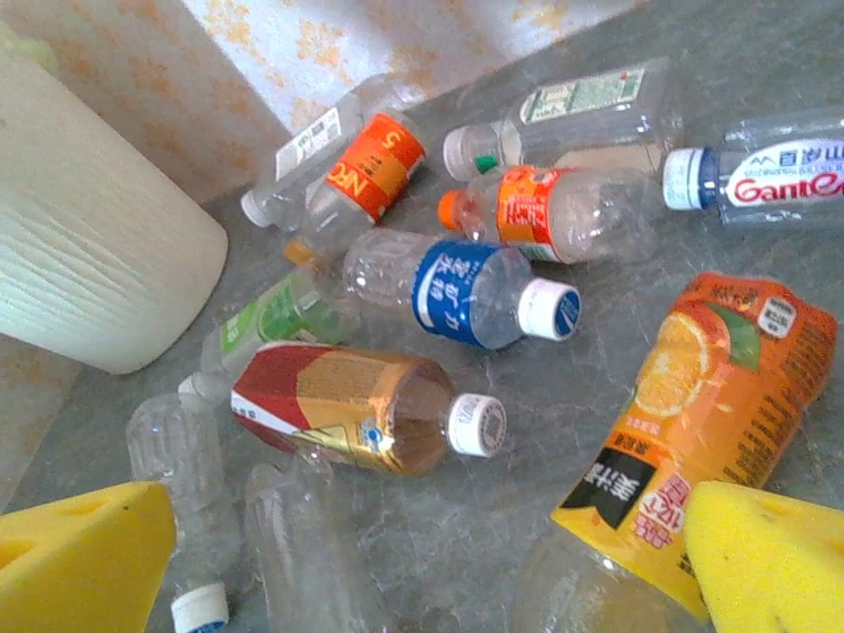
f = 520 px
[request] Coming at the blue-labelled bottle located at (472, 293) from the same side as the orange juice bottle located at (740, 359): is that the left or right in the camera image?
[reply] right
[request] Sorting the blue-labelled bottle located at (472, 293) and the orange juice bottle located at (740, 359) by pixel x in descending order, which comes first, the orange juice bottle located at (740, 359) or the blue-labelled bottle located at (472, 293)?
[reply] the orange juice bottle
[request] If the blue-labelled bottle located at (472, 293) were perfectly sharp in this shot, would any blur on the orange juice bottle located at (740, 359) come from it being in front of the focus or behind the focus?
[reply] in front of the focus
